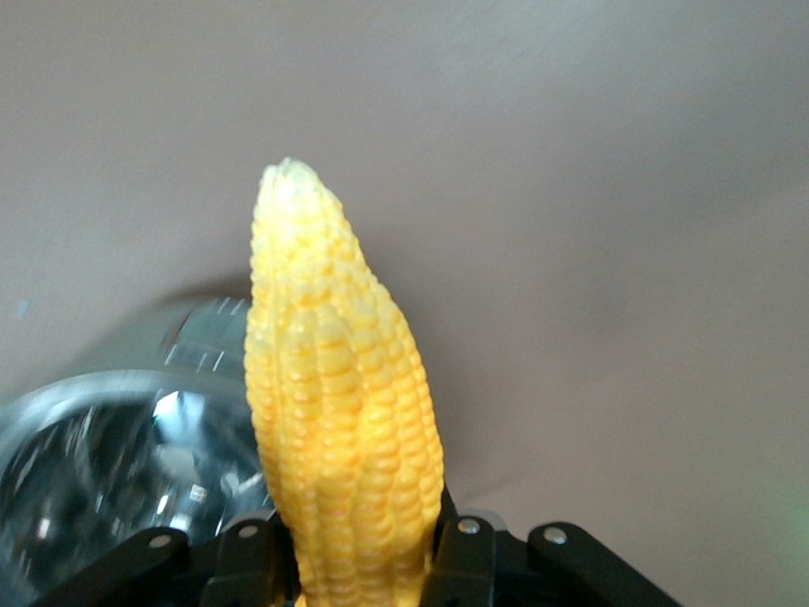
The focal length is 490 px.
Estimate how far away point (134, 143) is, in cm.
33.5
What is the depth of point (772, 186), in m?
0.354
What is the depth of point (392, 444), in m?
0.107
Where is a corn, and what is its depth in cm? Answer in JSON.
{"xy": [338, 395], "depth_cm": 10.1}
